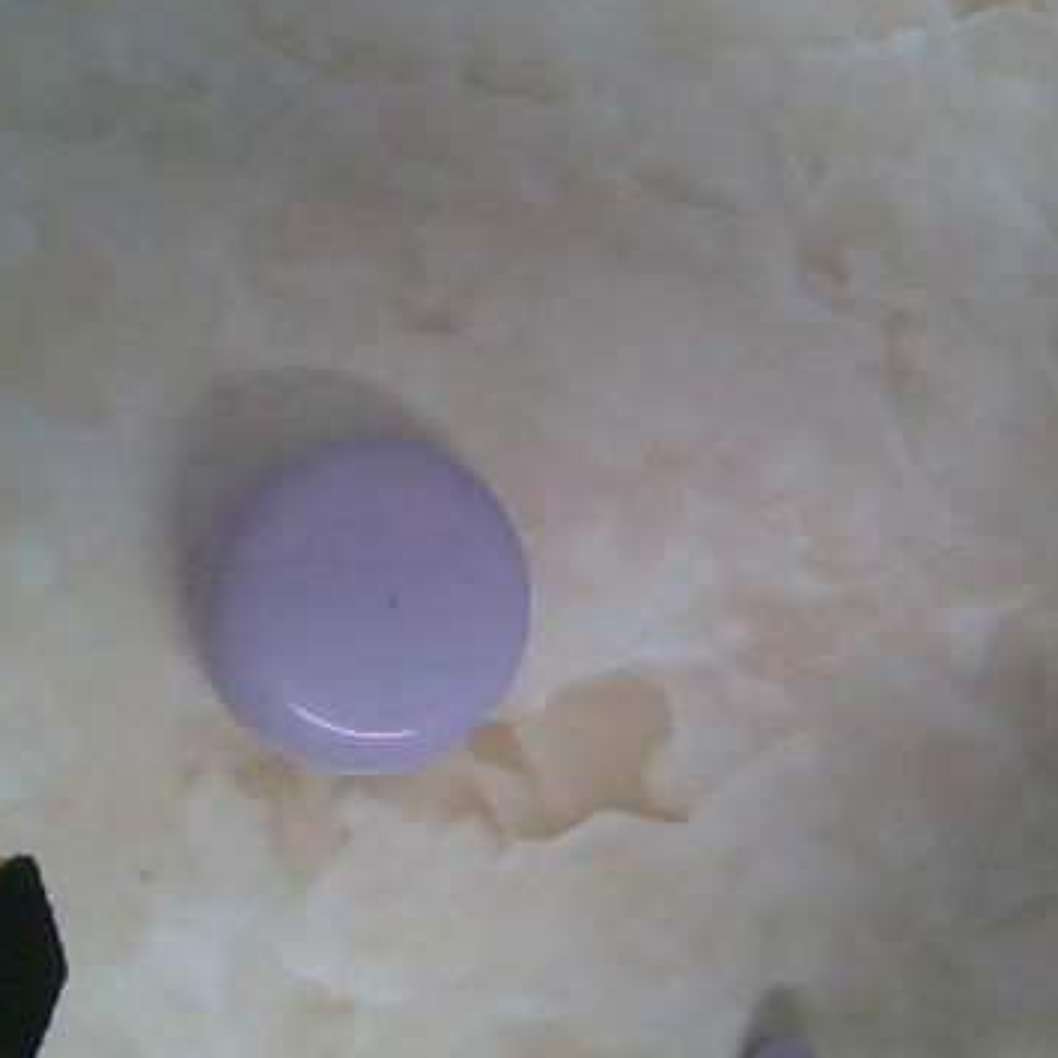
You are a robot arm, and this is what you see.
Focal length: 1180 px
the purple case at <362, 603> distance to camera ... 16.3 cm
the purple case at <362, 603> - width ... 4.7 cm
